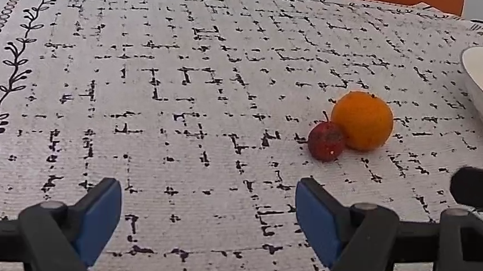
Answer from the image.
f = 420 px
In terms of actual physical length, which is longer, the small dark red fruit located at (x=326, y=141) or the orange located at (x=363, y=116)?
Answer:
orange
Is the orange located at (x=363, y=116) positioned on the right or on the left of the white bowl located at (x=482, y=63), as seen in the image?
Answer:
left
The small dark red fruit located at (x=326, y=141) is the goal: which vertical direction on screen gets the white bowl located at (x=482, y=63) there?
Answer:
down
Is the orange located at (x=363, y=116) down or up from the white bowl located at (x=482, y=63) as it appears in the image?
Answer:
down
Depth from the camera, the white bowl located at (x=482, y=63) as reference: is the small dark red fruit located at (x=326, y=141) farther or closer?
Answer:
closer
Which horizontal direction does the small dark red fruit located at (x=326, y=141) take toward the white bowl located at (x=482, y=63) in this image, right or left?
Answer:
right
Is the white bowl located at (x=482, y=63) closer to the camera than the orange located at (x=363, y=116)? Answer closer if so, farther if not.
Answer:
farther
